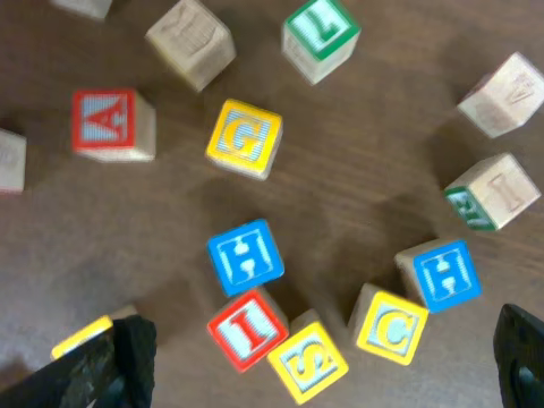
Query: up or down, tool frame, gripper line to the wooden cube seen at (512, 91), how far
Report lengths in inches.
Result: 1.6 up
Query: Quick check: fingertips to the wooden cube seen at (512, 91), along the approach axis, how far in inches? Just the number.
Result: 5.4
